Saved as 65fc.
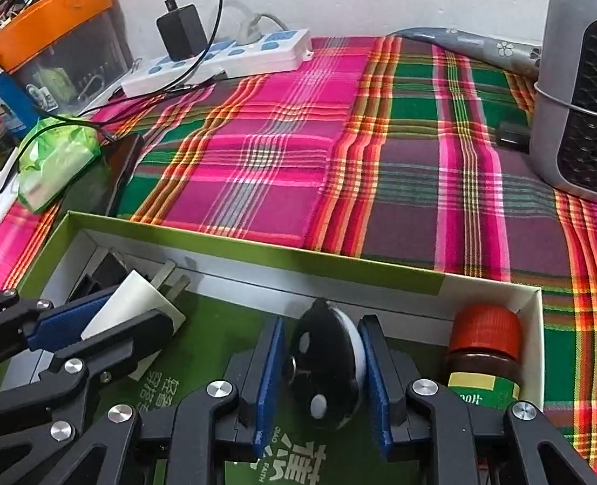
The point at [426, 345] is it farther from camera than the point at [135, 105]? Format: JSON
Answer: {"estimate": false}
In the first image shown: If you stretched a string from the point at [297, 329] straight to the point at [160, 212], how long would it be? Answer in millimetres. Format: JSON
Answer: {"estimate_mm": 143}
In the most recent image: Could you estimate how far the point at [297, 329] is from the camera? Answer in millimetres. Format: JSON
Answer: {"estimate_mm": 120}
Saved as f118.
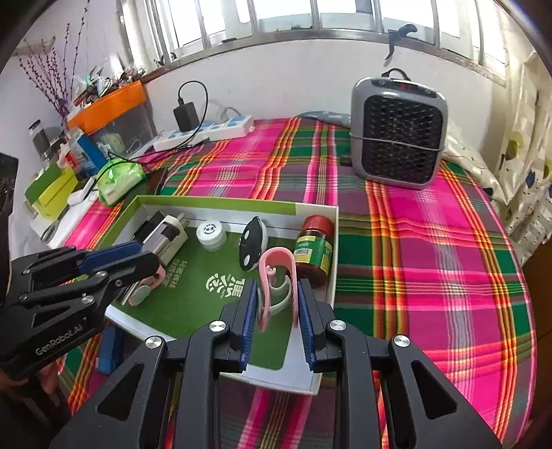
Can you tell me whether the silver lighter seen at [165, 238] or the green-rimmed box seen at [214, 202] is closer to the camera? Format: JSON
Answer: {"estimate": "silver lighter"}
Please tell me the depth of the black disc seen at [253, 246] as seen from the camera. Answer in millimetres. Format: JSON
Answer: {"estimate_mm": 169}
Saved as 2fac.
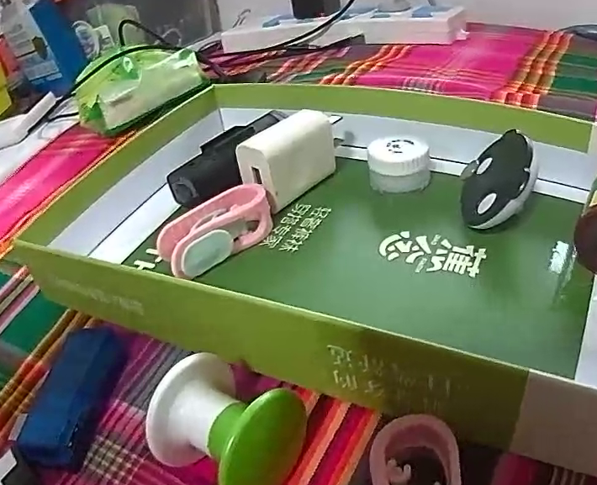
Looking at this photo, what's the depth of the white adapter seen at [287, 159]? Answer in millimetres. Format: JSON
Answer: {"estimate_mm": 219}
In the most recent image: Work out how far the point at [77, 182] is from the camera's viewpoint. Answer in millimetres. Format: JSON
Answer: {"estimate_mm": 226}
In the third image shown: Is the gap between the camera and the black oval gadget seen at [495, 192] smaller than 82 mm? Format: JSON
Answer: {"estimate": false}
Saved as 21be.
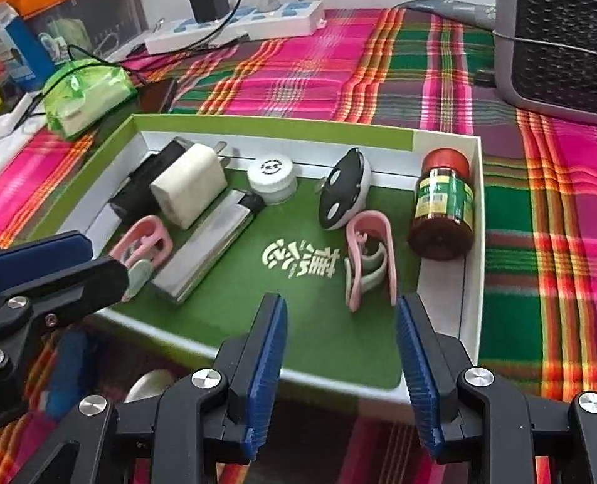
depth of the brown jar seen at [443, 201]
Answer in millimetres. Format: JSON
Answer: {"estimate_mm": 167}
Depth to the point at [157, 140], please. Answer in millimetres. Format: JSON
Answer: {"estimate_mm": 272}
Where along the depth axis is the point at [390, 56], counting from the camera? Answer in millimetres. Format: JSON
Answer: {"estimate_mm": 344}
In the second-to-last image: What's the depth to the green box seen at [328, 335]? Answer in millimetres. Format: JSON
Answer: {"estimate_mm": 126}
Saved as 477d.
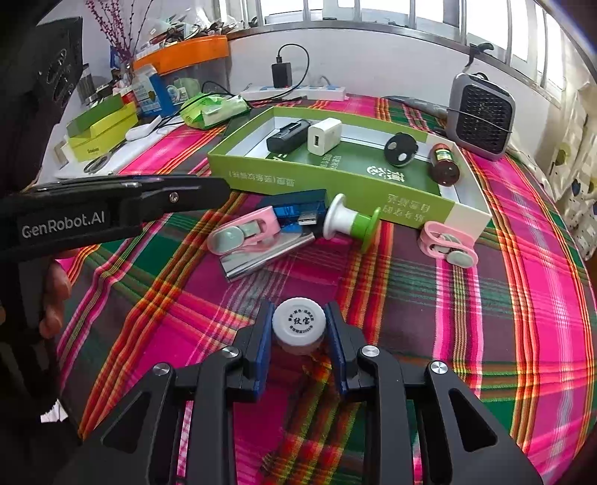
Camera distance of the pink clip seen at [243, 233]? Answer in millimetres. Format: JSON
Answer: {"estimate_mm": 146}
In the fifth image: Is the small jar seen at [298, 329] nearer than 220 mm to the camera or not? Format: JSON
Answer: {"estimate": true}
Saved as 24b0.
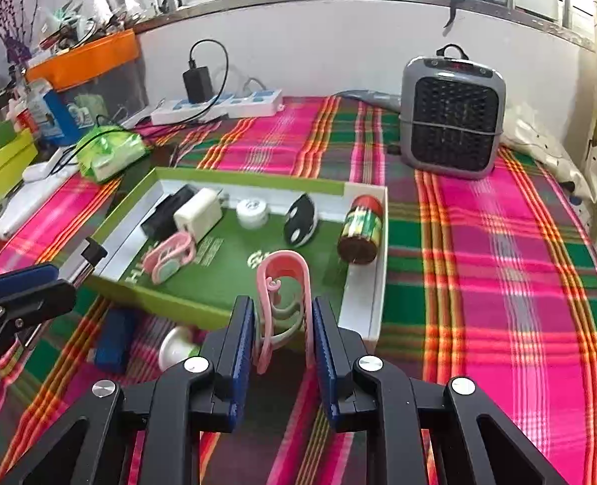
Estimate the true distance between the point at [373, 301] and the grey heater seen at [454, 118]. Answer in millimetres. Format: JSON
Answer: {"estimate_mm": 210}
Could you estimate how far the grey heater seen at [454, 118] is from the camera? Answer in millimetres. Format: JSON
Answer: {"estimate_mm": 272}
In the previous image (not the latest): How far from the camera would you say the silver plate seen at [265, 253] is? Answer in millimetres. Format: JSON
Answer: {"estimate_mm": 150}
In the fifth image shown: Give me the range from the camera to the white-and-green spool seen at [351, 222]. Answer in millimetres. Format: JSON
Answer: {"estimate_mm": 145}
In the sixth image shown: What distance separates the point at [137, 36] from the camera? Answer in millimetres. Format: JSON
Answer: {"estimate_mm": 540}
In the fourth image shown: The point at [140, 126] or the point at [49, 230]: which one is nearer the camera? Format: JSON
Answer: {"estimate": "point at [49, 230]"}
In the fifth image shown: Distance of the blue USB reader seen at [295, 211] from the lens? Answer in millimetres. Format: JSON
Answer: {"estimate_mm": 159}
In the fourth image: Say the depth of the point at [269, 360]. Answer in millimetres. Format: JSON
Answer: {"estimate_mm": 95}
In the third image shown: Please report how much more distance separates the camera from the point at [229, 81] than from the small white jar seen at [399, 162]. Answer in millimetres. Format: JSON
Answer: {"estimate_mm": 204}
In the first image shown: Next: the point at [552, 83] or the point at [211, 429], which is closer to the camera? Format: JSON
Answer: {"estimate": "point at [211, 429]"}
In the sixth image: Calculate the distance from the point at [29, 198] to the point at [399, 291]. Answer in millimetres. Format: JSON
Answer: {"estimate_mm": 608}
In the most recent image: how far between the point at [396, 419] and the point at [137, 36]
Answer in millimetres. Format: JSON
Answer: {"estimate_mm": 823}
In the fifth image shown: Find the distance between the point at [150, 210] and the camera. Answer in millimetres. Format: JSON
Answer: {"estimate_mm": 80}
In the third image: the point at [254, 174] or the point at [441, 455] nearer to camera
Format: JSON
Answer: {"estimate": "point at [441, 455]"}
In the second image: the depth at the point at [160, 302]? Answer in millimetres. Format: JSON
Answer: {"estimate_mm": 170}
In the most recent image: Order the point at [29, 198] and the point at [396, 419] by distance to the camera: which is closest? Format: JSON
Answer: {"estimate": "point at [396, 419]"}
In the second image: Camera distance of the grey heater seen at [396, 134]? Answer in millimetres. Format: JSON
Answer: {"estimate_mm": 186}
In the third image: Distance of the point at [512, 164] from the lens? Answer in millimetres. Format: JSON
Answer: {"estimate_mm": 183}
